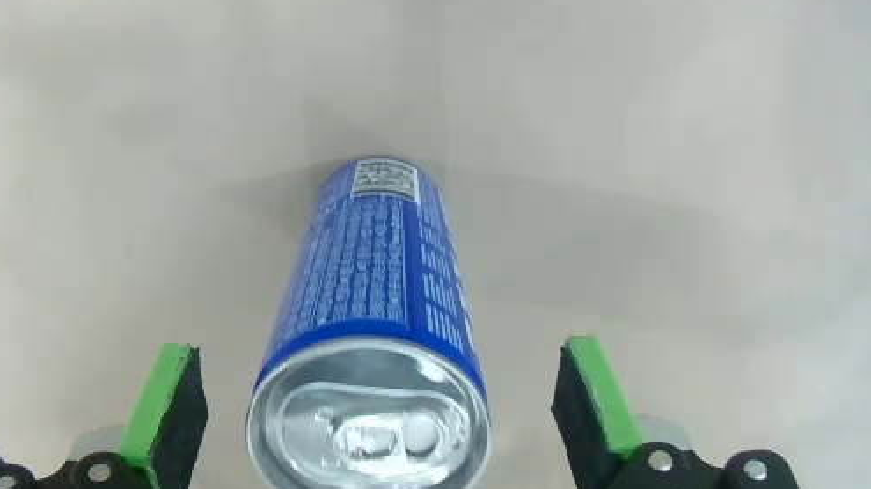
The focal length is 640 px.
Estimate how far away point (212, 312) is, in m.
0.269
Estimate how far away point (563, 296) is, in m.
0.256
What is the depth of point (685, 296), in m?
0.252
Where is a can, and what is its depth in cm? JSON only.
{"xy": [380, 335], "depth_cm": 12.3}
